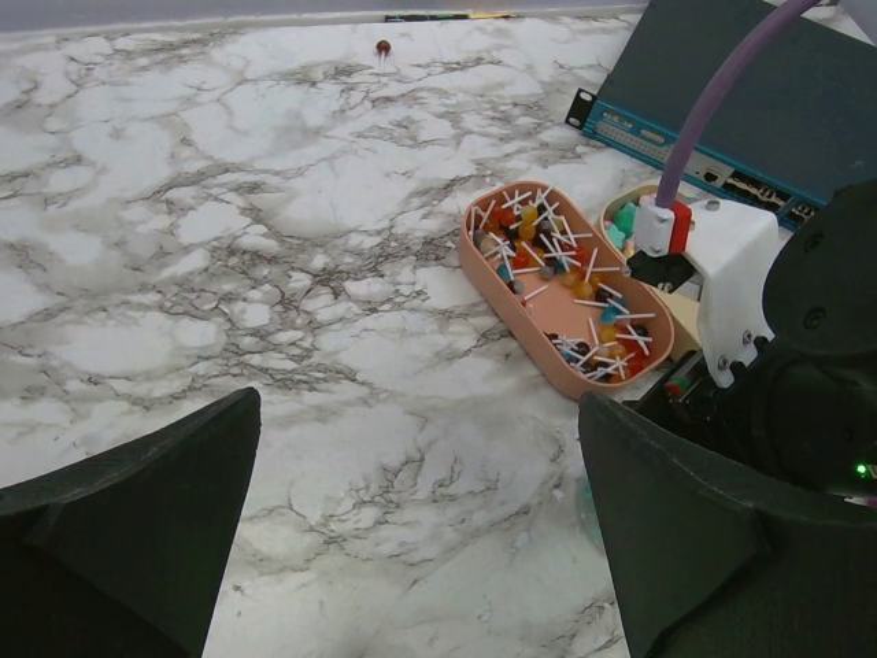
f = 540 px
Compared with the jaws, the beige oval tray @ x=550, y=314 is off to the right.
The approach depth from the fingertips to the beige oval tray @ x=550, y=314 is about 0.22 m.
